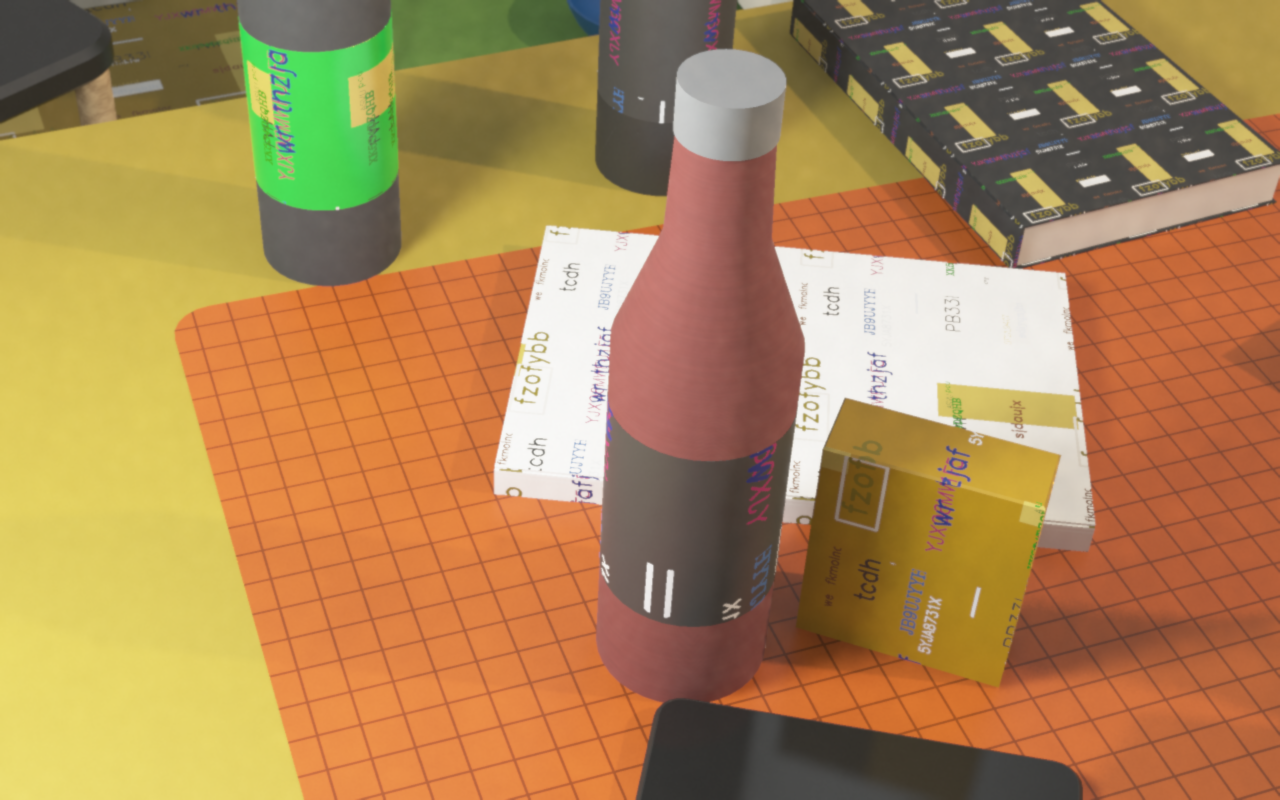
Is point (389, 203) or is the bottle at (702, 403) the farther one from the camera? point (389, 203)
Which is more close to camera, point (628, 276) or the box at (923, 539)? the box at (923, 539)
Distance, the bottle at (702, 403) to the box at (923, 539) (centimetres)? 11.3 centimeters
